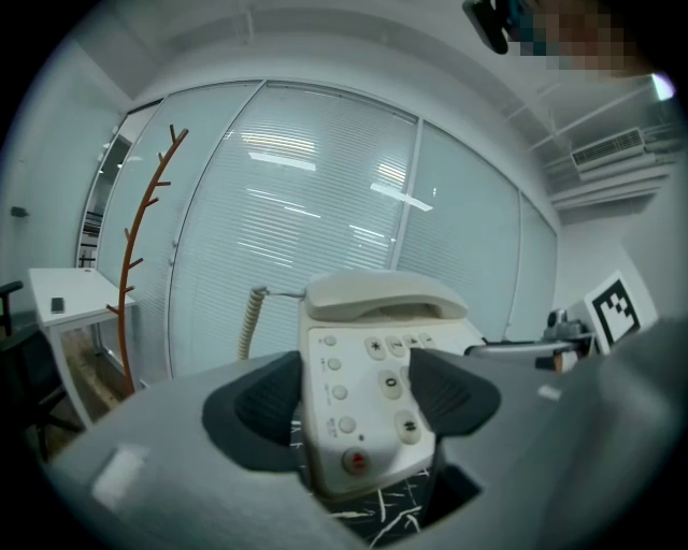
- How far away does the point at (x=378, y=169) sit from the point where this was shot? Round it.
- 77 centimetres
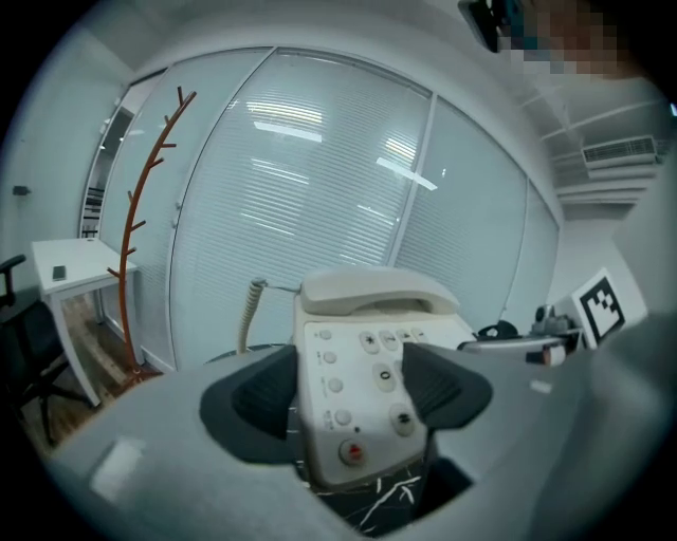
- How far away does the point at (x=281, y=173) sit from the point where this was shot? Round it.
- 64 centimetres
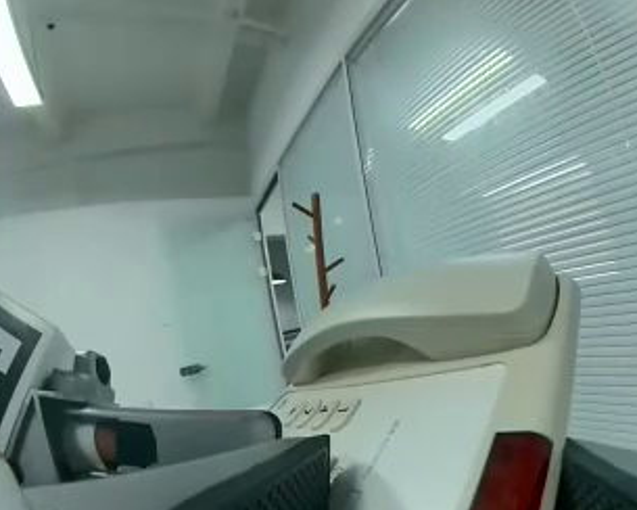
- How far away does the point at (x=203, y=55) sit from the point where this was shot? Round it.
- 259 centimetres
